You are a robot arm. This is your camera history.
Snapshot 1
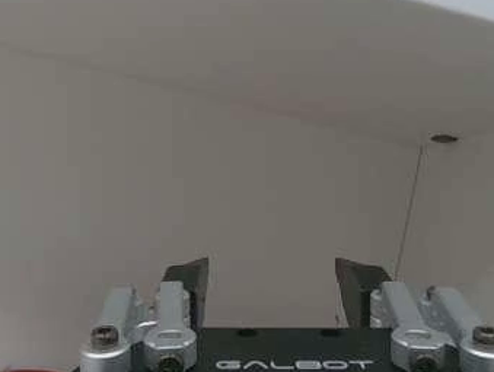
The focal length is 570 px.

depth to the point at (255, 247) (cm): 41.3
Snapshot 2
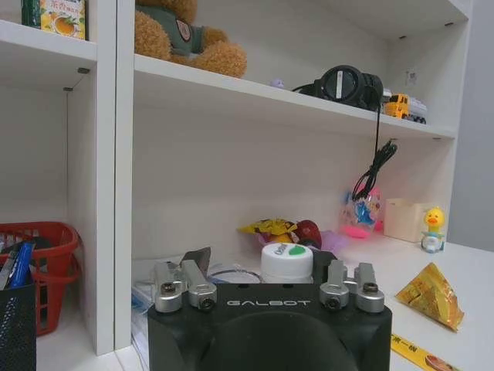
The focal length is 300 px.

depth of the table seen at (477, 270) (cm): 68.6
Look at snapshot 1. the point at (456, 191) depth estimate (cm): 35.2
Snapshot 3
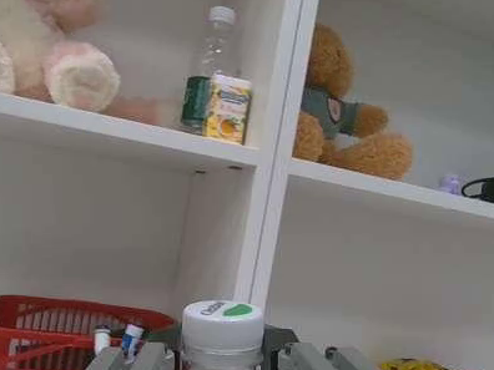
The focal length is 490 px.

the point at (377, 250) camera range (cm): 86.6
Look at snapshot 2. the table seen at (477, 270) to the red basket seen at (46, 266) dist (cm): 84.5
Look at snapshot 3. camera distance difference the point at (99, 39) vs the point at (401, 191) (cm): 9.9
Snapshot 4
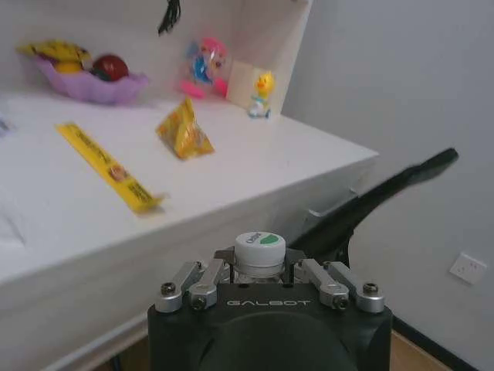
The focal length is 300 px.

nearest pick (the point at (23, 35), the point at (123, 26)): point at (23, 35)
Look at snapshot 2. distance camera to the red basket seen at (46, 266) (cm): 36.2
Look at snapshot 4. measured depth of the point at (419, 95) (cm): 110.4
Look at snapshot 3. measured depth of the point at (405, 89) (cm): 89.2
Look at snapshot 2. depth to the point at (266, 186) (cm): 79.1
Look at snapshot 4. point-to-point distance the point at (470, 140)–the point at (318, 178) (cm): 84.6
